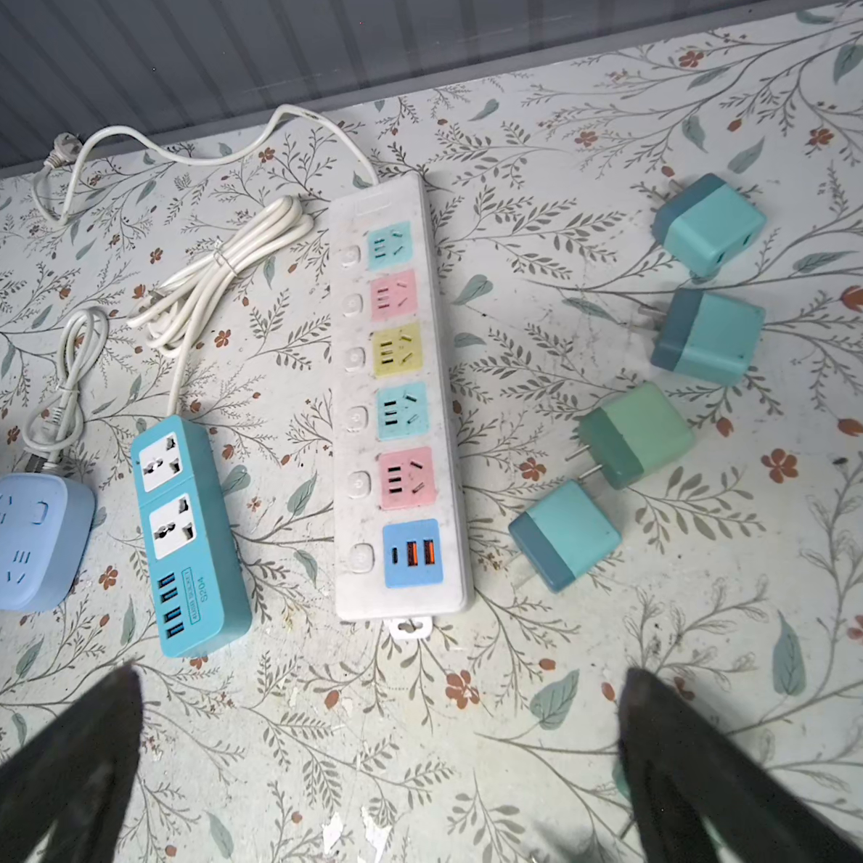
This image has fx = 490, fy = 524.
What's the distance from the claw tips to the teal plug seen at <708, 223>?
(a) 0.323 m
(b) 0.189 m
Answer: a
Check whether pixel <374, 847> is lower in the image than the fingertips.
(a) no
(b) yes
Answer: b
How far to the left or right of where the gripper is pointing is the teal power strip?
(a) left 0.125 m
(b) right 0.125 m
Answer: a
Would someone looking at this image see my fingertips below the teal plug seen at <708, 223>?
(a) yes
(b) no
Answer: a
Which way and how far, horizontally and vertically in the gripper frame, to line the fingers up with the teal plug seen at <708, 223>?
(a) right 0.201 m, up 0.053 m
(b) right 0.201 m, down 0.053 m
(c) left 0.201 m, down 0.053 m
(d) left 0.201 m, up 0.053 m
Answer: a
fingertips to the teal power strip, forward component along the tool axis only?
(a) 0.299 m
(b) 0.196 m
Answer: b
